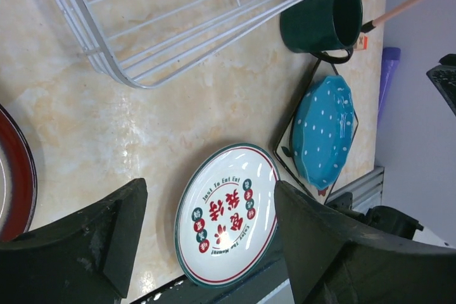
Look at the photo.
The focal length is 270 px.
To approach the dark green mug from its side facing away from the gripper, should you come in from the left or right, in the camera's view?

right

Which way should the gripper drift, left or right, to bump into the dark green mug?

right

